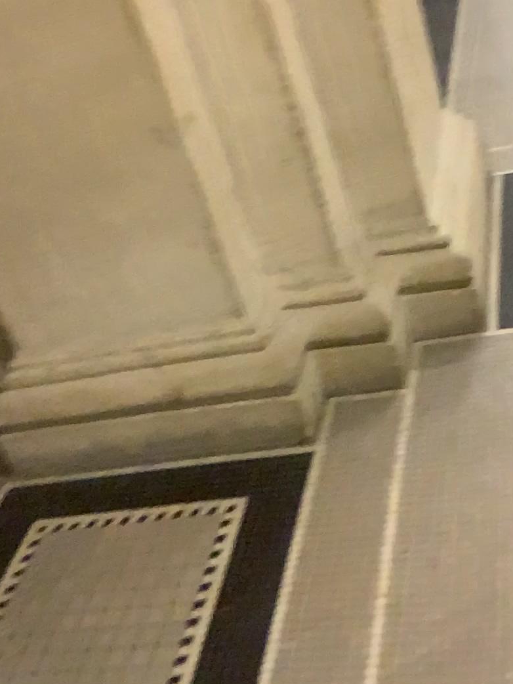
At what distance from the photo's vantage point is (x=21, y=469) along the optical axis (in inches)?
96.3

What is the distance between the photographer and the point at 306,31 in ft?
6.94

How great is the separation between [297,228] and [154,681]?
941 millimetres

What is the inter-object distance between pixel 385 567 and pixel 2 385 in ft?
3.37

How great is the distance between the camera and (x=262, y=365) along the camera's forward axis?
2187 millimetres

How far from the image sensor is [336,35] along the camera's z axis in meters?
2.13

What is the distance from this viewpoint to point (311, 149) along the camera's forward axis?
2167 mm

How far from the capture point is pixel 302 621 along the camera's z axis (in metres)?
1.83

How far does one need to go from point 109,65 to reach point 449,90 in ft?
6.72

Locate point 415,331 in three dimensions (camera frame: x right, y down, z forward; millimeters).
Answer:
(367, -25, 2396)

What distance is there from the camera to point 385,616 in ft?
5.83

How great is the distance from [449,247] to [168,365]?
0.71m

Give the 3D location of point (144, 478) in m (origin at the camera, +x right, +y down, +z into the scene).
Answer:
(-0.24, 0.29, 2.29)

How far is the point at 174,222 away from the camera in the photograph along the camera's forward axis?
6.87 ft

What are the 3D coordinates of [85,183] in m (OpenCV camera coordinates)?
(-0.34, -0.31, 2.07)

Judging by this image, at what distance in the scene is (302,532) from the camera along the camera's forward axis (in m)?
2.01
